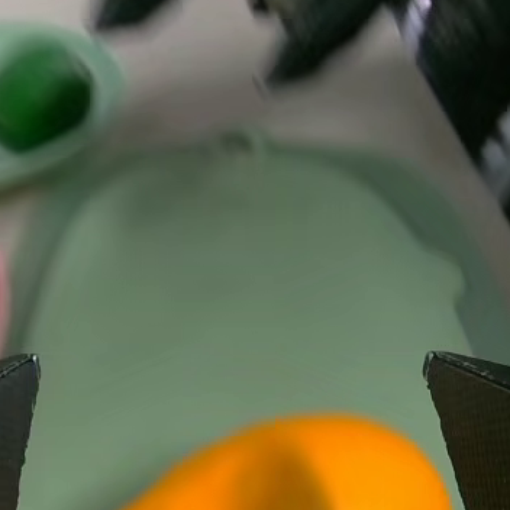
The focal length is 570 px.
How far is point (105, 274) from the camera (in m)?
0.250
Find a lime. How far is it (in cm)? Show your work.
Location: (39, 89)
Endpoints: (13, 53), (55, 137)
Size in pixels = √((55 - 13)² + (137 - 53)²) = 94 px
True size ≈ 4.9 cm
Distance = focal length · true size / size in pixels = 570 · 4.9 / 94 = 29.7 cm
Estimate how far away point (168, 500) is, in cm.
12.6
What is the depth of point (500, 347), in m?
0.220
